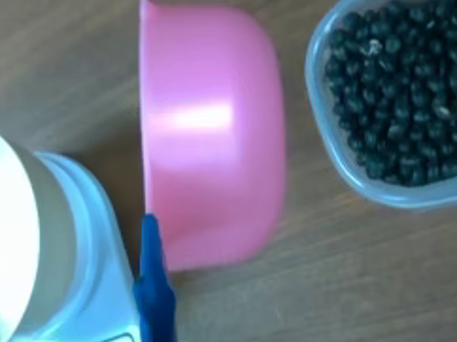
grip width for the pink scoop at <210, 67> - 3.3 cm
